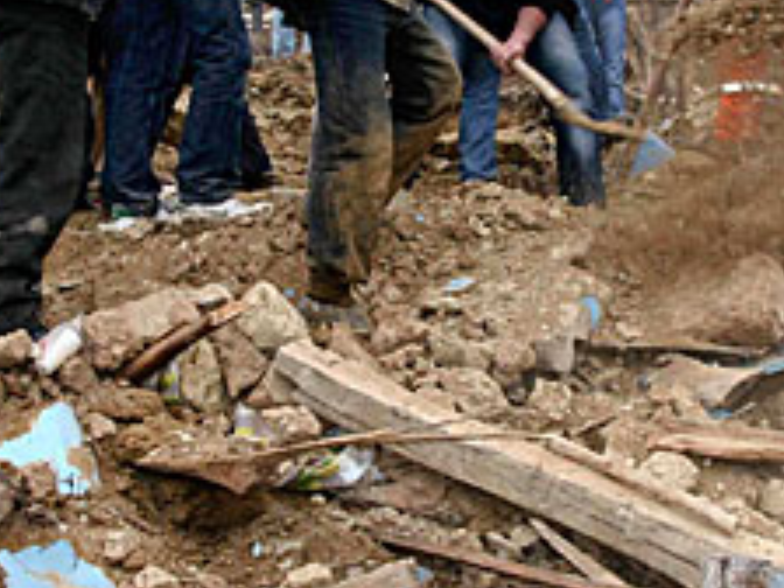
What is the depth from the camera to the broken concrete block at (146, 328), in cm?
409.0
